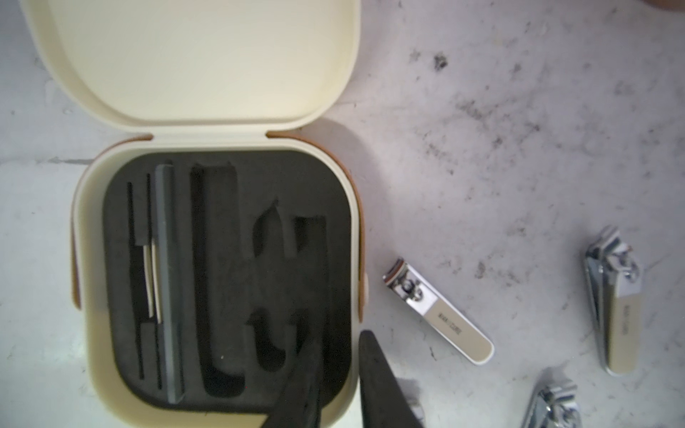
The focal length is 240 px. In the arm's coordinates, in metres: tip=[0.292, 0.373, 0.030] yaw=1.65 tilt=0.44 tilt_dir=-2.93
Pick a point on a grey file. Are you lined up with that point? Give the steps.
Grey file: at (169, 278)
Going straight down, the gripper lands at: (339, 347)
Offset right in the picture ≈ -0.066 m
Offset up in the picture ≈ 0.025 m
Picture right, in the arm's axes = (cos(yaw), sin(yaw)) = (cos(1.65), sin(1.65)) = (-0.079, 0.997)
Picture up, in the arm's axes = (-sin(yaw), cos(yaw)) = (-0.997, -0.079)
Move = offset right * picture right + offset up * picture up = -0.066 * (-0.079, 0.997) + 0.025 * (-0.997, -0.079) = (-0.020, -0.068) m
Target = tip + move = (0.292, 0.373) + (-0.020, -0.068) = (0.272, 0.305) m
Length of the move = sqrt((-0.020)^2 + (-0.068)^2) = 0.071 m
Lined up (within 0.02 m)? 0.071 >= 0.02, so no
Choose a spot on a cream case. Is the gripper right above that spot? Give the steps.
Cream case: at (89, 223)
Going straight down, the gripper lands at: (339, 347)
Offset right in the picture ≈ -0.094 m
Offset up in the picture ≈ 0.046 m
Picture right, in the arm's axes = (cos(yaw), sin(yaw)) = (cos(1.65), sin(1.65)) = (-0.079, 0.997)
Picture up, in the arm's axes = (-sin(yaw), cos(yaw)) = (-0.997, -0.079)
Move = offset right * picture right + offset up * picture up = -0.094 * (-0.079, 0.997) + 0.046 * (-0.997, -0.079) = (-0.038, -0.097) m
Target = tip + move = (0.292, 0.373) + (-0.038, -0.097) = (0.254, 0.276) m
Length of the move = sqrt((-0.038)^2 + (-0.097)^2) = 0.104 m
Lined up (within 0.02 m)? 0.104 >= 0.02, so no
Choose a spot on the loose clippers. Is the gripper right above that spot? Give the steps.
Loose clippers: at (441, 315)
Going straight down, the gripper lands at: (339, 347)
Offset right in the picture ≈ 0.040 m
Offset up in the picture ≈ 0.011 m
Picture right, in the arm's axes = (cos(yaw), sin(yaw)) = (cos(1.65), sin(1.65)) = (-0.079, 0.997)
Picture up, in the arm's axes = (-sin(yaw), cos(yaw)) = (-0.997, -0.079)
Move = offset right * picture right + offset up * picture up = 0.040 * (-0.079, 0.997) + 0.011 * (-0.997, -0.079) = (-0.014, 0.039) m
Target = tip + move = (0.292, 0.373) + (-0.014, 0.039) = (0.278, 0.412) m
Length of the move = sqrt((-0.014)^2 + 0.039^2) = 0.041 m
Lined up (within 0.02 m)? 0.041 >= 0.02, so no
